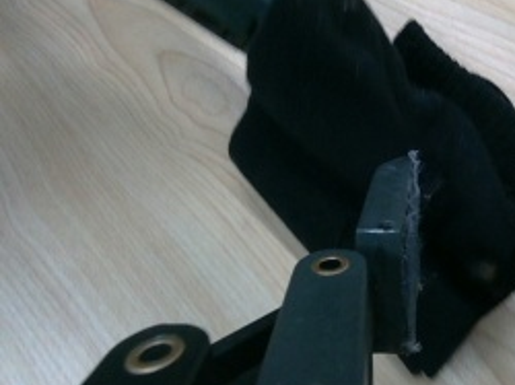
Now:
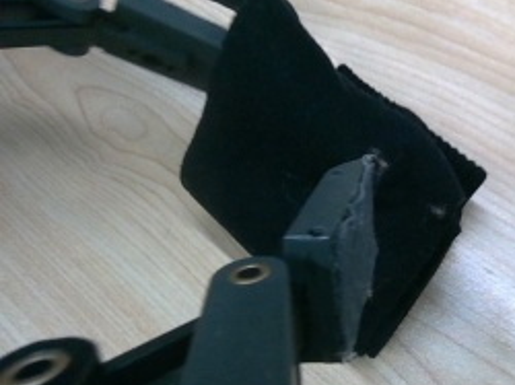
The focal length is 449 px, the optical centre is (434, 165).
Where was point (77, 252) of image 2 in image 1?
[154, 236]
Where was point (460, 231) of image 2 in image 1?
out of view
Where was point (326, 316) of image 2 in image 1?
on the gripper
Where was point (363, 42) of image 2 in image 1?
[468, 14]
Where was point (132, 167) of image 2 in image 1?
[212, 146]
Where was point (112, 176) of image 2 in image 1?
[191, 153]
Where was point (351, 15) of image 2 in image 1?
out of view
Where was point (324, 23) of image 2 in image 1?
out of view
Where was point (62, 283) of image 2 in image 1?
[139, 268]
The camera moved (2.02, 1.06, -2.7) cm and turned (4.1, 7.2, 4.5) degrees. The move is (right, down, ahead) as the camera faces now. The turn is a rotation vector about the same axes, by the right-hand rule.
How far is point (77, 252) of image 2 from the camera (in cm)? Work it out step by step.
Match in image 1: (154, 236)
Lens distortion: small
Without the rotation = (154, 236) rotated by (-4.1, -7.2, -4.5) degrees = (72, 304)
Shift in y = 304 - 252 = 52 px
Pixels from centre = 304 - 165 = 139 px
Depth = (focal length × move down - pixels from centre × move ahead) / shift = (449 × 1.06 - 139 × (-2.7)) / 52 = (475.94 - (-375.3)) / 52 = 851.24 / 52 = 16.4 cm
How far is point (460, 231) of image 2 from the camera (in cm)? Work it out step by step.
Match in image 1: out of view, so can't triangulate
Depth by eye ≈ 16.7 cm
